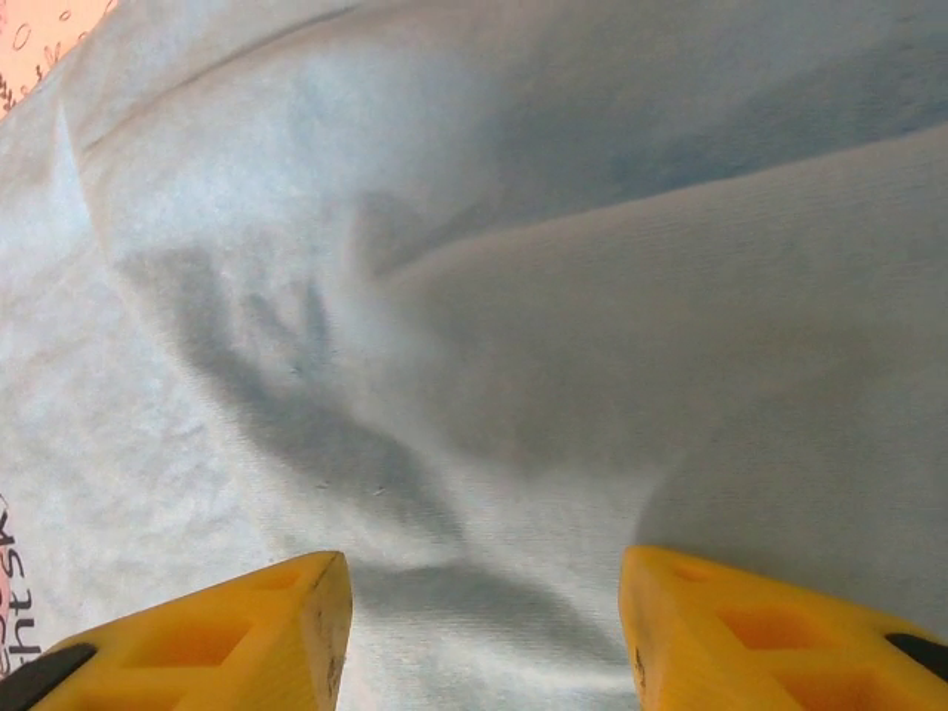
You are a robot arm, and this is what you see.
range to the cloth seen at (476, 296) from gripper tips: 4.8 centimetres
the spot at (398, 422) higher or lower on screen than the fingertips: higher
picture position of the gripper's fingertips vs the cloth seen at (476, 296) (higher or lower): lower
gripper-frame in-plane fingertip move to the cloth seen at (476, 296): 0.1 centimetres left / 3.6 centimetres up
